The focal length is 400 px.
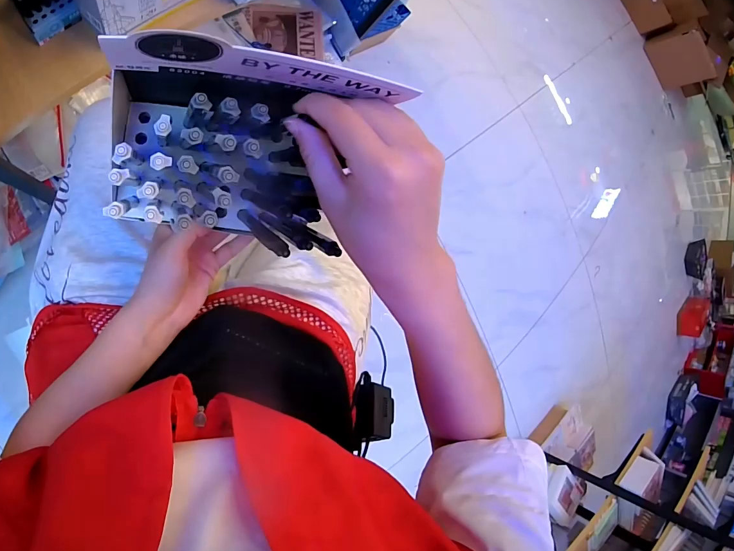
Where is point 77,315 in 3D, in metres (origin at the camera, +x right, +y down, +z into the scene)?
(-0.290, 0.042, 0.323)

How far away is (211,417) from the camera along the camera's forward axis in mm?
243

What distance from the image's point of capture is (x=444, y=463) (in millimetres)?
293

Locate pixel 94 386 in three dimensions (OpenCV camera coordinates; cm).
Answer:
(-21.5, 9.2, 25.6)

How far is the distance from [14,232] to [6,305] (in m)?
0.214

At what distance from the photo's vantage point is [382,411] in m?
0.511

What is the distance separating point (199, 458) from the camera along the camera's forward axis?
0.205m

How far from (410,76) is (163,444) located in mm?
1290

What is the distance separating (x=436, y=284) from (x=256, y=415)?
140 millimetres

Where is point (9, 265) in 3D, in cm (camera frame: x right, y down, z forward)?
(-76.4, -2.8, 60.1)

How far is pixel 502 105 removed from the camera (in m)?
1.426

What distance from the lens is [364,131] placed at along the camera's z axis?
0.604 ft

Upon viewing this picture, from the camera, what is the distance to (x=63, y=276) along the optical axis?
31.6 cm

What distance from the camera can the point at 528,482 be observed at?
10.23 inches

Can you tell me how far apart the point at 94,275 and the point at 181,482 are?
0.826 feet

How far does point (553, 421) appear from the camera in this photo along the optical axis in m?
1.475

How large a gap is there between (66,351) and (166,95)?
0.282m
